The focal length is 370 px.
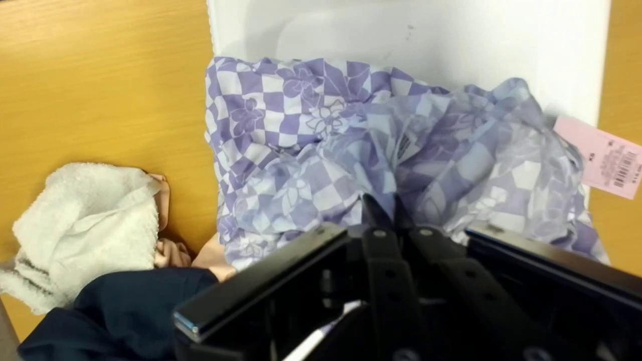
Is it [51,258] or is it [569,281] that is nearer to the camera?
[569,281]

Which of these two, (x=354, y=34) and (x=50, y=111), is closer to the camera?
(x=354, y=34)

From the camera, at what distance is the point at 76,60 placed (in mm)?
419

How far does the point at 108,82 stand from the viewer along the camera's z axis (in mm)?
425

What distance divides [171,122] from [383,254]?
0.390 metres

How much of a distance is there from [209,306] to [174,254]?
0.369m

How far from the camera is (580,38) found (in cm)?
23.5

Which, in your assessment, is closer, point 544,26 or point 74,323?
point 544,26

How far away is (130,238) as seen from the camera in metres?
0.396

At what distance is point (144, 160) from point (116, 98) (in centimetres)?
7.8

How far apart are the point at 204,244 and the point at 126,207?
112mm

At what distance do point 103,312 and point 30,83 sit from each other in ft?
0.904

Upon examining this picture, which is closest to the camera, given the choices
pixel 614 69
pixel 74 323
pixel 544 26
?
pixel 544 26

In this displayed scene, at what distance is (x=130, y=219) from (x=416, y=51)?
335 mm

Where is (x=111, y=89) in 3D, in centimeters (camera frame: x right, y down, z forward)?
(-24.2, -10.6, 42.7)

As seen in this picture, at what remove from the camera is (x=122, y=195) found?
0.430m

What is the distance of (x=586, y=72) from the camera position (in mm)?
243

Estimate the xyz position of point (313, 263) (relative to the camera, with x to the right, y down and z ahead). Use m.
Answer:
(-0.002, 0.024, 0.109)

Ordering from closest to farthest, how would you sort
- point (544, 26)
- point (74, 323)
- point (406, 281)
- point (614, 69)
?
1. point (406, 281)
2. point (544, 26)
3. point (74, 323)
4. point (614, 69)

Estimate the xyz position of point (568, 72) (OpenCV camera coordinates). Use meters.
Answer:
(0.163, -0.072, 0.243)

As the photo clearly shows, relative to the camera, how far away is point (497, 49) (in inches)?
9.54

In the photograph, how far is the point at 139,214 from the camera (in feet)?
1.311

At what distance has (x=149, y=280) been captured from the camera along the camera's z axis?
388mm
